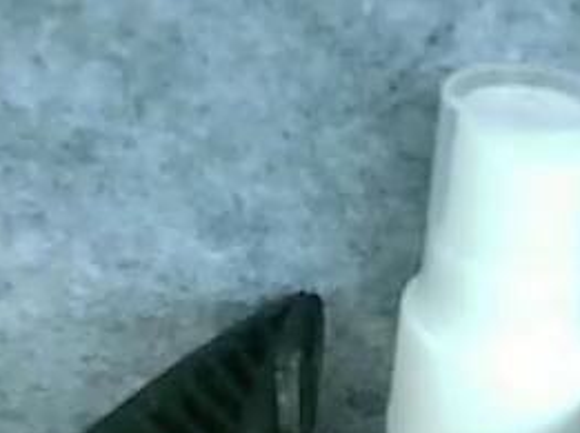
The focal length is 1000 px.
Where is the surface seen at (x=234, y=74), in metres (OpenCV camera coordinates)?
(-0.006, -0.015, 0.107)

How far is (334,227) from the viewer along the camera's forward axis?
11.5cm

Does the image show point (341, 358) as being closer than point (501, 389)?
No

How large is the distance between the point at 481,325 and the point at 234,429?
26 millimetres

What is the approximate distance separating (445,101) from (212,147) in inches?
1.06

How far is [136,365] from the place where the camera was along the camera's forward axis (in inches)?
5.05

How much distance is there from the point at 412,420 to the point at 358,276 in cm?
1.8

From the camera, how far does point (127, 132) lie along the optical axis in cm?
11.2

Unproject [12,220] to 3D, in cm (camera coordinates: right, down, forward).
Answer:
(-3.2, 0.0, 12.0)

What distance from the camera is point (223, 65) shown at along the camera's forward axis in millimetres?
107

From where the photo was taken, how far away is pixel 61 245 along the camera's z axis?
0.396 feet

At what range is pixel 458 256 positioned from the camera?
10.1 centimetres

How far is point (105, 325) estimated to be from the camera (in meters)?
0.126

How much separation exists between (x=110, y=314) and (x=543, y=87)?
59 millimetres

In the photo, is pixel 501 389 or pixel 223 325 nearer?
pixel 501 389

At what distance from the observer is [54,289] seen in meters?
0.124

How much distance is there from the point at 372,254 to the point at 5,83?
0.146 ft

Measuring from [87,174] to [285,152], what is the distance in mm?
23

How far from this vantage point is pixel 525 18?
100 millimetres

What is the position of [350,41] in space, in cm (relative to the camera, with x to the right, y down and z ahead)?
(0.6, -1.8, 10.3)
